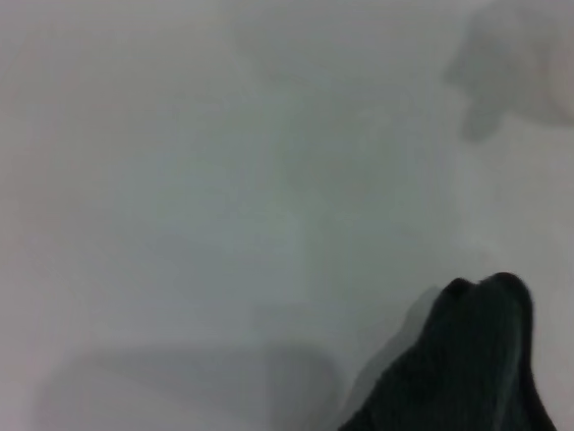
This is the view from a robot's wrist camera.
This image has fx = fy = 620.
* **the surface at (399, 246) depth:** 0.242 m
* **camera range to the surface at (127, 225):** 0.247 m
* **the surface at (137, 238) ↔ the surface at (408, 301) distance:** 0.108 m
